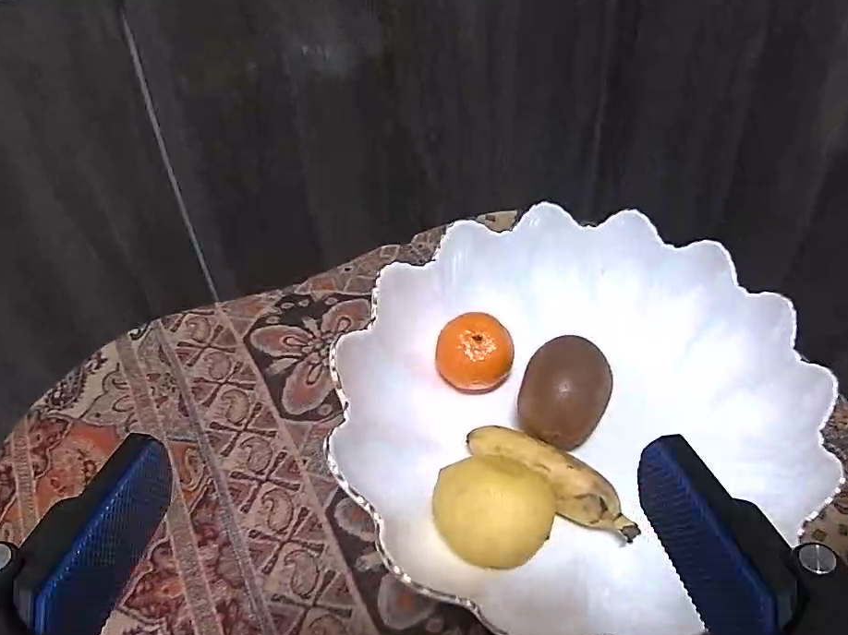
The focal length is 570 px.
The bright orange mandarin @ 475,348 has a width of 46 mm.
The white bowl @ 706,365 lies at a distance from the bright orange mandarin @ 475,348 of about 151 mm.
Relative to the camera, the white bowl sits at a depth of 323 mm.
